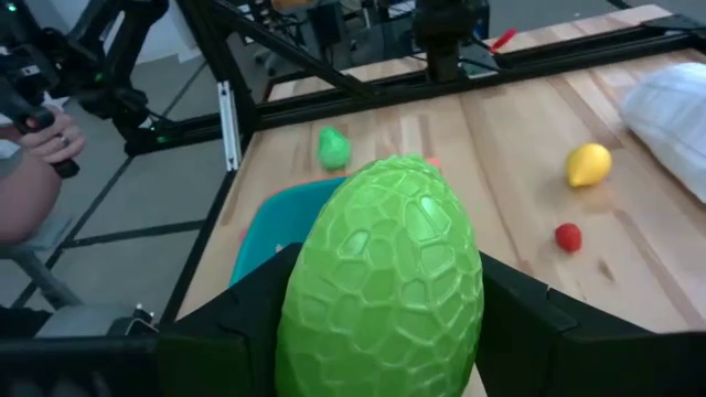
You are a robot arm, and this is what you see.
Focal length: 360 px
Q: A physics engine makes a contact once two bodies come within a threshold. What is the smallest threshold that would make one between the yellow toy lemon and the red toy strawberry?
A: 2.5in
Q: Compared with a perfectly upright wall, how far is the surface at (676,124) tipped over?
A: 30°
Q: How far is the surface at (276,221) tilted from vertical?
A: 7°
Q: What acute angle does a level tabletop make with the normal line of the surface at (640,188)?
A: 90°
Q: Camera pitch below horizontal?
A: 43°
